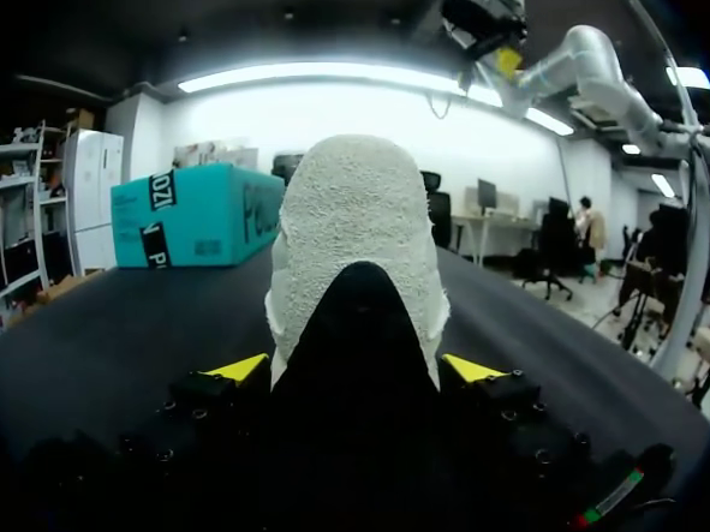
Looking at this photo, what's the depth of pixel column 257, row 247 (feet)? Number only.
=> 1.5
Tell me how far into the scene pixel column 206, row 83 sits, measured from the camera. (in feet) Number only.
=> 7.0
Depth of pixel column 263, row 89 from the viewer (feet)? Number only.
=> 8.4
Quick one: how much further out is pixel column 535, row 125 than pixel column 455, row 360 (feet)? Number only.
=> 9.3
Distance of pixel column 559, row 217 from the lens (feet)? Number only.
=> 8.2
